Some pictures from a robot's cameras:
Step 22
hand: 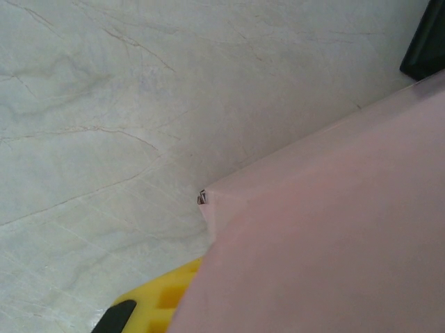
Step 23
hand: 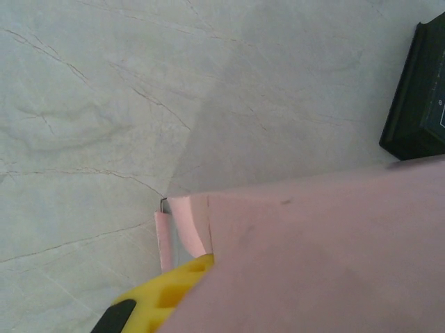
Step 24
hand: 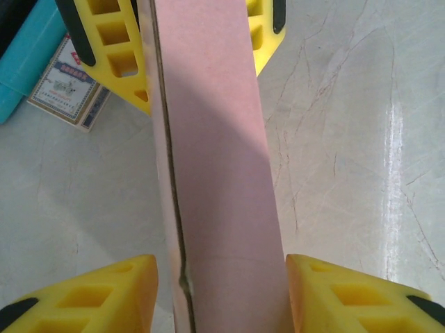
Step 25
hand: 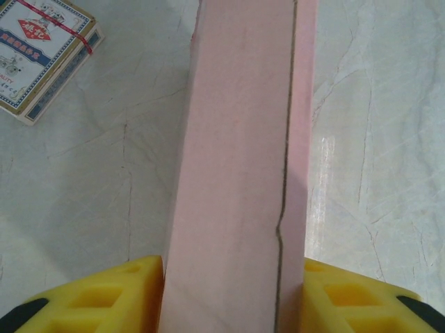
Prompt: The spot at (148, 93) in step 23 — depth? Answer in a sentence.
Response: Seen from the camera, the spot at (148, 93) in step 23 lies at a depth of 7.9 inches.

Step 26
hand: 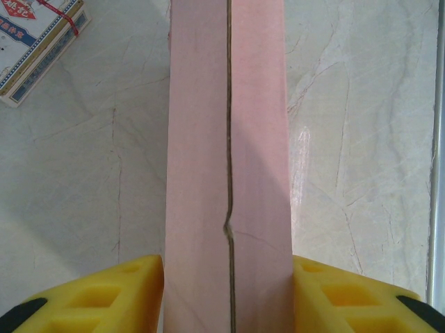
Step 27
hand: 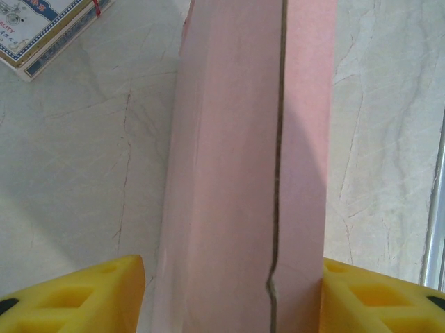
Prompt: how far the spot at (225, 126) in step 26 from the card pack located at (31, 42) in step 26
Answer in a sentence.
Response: The distance of the spot at (225, 126) in step 26 from the card pack located at (31, 42) in step 26 is about 7.2 inches.

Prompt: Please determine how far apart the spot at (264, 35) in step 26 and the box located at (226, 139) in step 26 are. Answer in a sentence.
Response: The distance separating the spot at (264, 35) in step 26 and the box located at (226, 139) in step 26 is roughly 1.3 inches.

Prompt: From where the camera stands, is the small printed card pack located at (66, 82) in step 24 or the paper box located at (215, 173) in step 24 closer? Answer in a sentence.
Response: Comparing the small printed card pack located at (66, 82) in step 24 with the paper box located at (215, 173) in step 24, the nearer to the camera is the paper box.

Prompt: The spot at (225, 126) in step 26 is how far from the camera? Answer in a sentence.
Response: The depth at the spot at (225, 126) in step 26 is 2.8 inches.

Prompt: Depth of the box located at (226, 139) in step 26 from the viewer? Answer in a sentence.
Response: The distance between the camera and the box located at (226, 139) in step 26 comes out to 2.7 inches.

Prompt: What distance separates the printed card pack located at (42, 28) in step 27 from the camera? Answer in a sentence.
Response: The printed card pack located at (42, 28) in step 27 sits 6.8 inches from the camera.

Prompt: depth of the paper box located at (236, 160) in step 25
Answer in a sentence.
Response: The paper box located at (236, 160) in step 25 sits 2.6 inches from the camera.

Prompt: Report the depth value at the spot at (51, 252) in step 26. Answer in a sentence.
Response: The spot at (51, 252) in step 26 appears at a camera distance of 7.1 inches.

